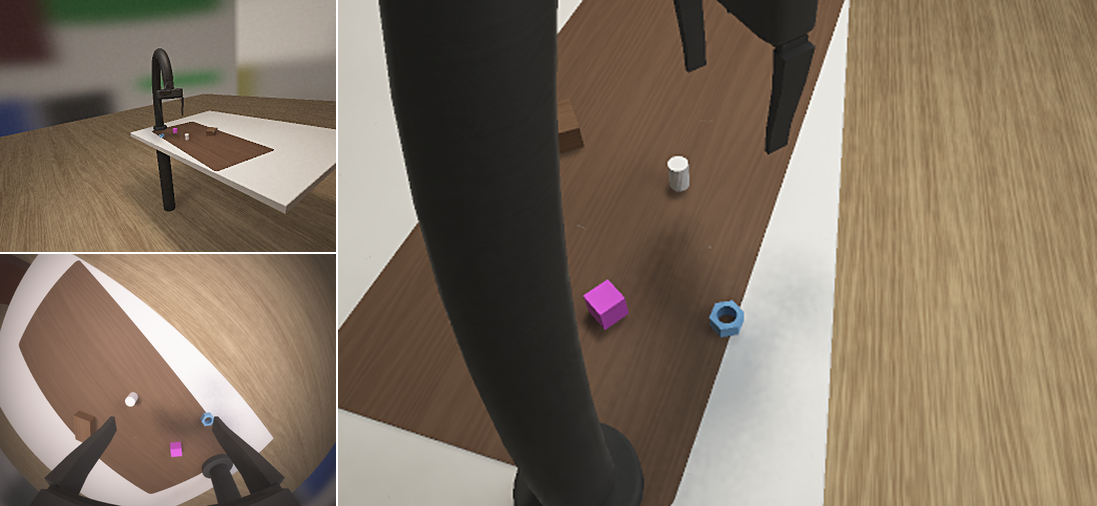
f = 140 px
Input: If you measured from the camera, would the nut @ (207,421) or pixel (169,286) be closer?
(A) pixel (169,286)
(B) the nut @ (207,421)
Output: B
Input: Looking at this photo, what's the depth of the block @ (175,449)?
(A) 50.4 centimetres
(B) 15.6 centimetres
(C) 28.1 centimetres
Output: C
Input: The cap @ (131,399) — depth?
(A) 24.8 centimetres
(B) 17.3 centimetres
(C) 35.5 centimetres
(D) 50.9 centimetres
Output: A
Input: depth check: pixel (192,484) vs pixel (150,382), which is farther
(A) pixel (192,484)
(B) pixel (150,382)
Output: A
